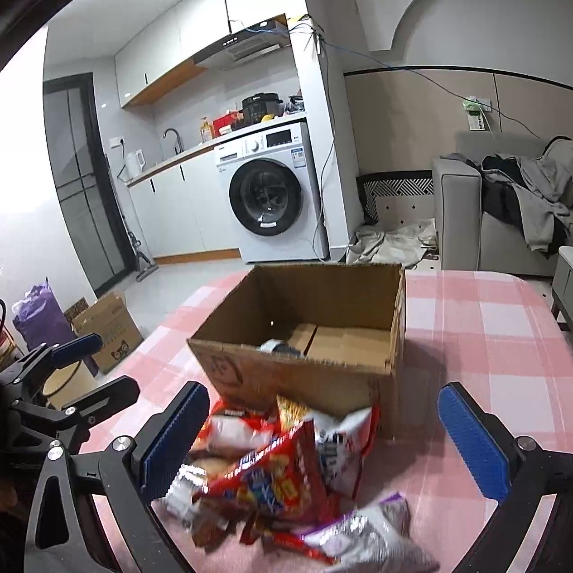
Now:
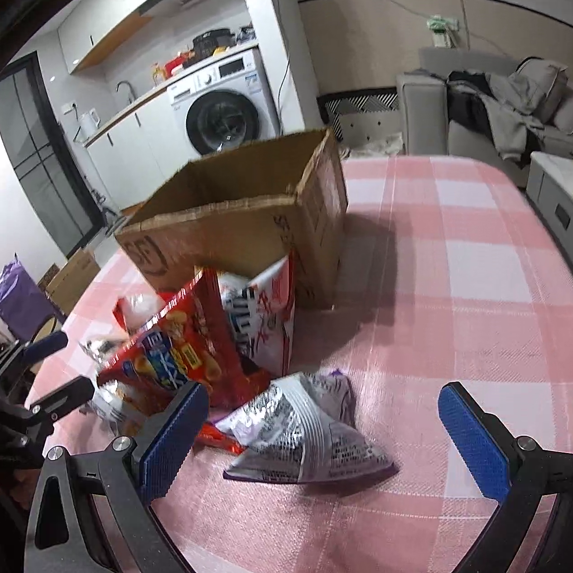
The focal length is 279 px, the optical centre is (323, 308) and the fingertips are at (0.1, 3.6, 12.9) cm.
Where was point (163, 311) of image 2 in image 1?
[265, 450]
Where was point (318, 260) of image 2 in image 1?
[393, 408]
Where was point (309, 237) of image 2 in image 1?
[392, 395]
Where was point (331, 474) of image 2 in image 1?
out of view
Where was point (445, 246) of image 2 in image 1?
[489, 380]
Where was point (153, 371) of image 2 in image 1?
[253, 499]
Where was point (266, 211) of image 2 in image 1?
[361, 375]
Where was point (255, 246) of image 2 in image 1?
[342, 393]
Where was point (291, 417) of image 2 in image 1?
[373, 538]
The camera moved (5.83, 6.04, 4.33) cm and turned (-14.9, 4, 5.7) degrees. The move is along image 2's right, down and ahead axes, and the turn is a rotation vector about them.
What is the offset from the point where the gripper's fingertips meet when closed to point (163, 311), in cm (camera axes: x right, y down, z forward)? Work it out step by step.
Same point in image 1: (265, 450)
Lens distortion: too large to triangulate
Depth by eye ≈ 16.2 cm
Right of the camera ≈ -10.6 cm
Down from the camera ≈ 0.2 cm
Offset = (right, down, depth) - fingertips = (-10.6, 0.2, 16.2) - (0.1, 3.6, 12.9) = (-10.7, -3.4, 3.3) cm
If I closed now, would that point be between the fingertips? no
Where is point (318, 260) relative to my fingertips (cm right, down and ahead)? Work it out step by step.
Same point in image 1: (393, 408)
Lens distortion: too large to triangulate
Depth by eye ≈ 21.7 cm
Right of the camera = (x - centre x) · depth / focal length = (318 - 323) · 21.7 / 279 = -0.4 cm
Down from the camera = (y - centre y) · depth / focal length = (260 - 308) · 21.7 / 279 = -3.7 cm
Offset = (right, down, depth) - fingertips = (-0.4, -3.7, 21.7) - (0.1, 3.6, 12.9) = (-0.5, -7.3, 8.8) cm
If I closed now, would that point be between the fingertips? no
